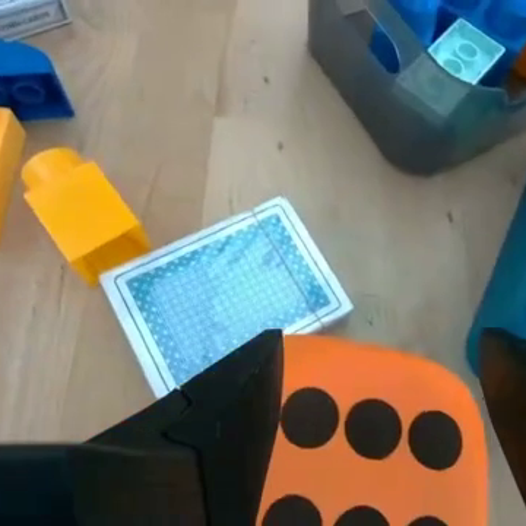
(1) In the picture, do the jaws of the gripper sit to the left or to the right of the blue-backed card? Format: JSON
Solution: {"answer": "right"}
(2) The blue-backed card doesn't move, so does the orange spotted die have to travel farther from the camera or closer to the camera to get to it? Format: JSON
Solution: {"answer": "farther"}
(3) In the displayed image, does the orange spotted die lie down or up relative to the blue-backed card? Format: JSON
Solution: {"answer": "down"}
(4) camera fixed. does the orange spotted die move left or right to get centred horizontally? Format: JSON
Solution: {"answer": "left"}
